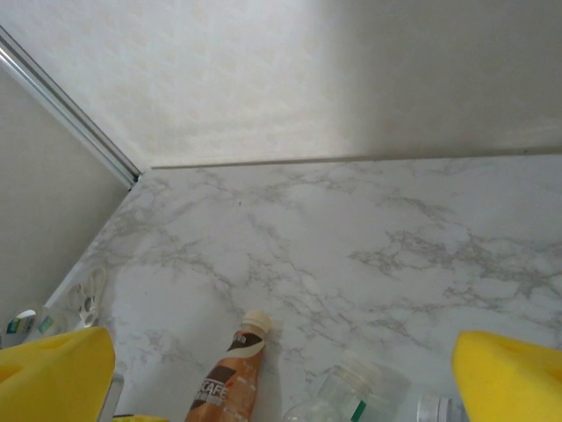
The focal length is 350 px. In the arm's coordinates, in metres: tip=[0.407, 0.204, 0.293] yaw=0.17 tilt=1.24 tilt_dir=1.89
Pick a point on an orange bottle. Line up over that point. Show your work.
Orange bottle: at (225, 397)
Spot straight below the gripper: below the picture
Offset right in the picture ≈ -0.154 m
Offset up in the picture ≈ 0.065 m
Picture right, in the arm's axes = (cos(yaw), sin(yaw)) = (cos(0.17), sin(0.17)) = (0.986, 0.169)
Picture up, in the arm's axes = (-sin(yaw), cos(yaw)) = (-0.169, 0.986)
Move = offset right × picture right + offset up × picture up = -0.154 × (0.986, 0.169) + 0.065 × (-0.169, 0.986) = (-0.163, 0.038) m
Target = tip + move = (0.407, 0.204) + (-0.163, 0.038) = (0.244, 0.242) m
Distance to move = √((-0.163)² + 0.038²) = 0.167 m
Already lined up (within 0.02 m)? 0.167 ≥ 0.02, so no
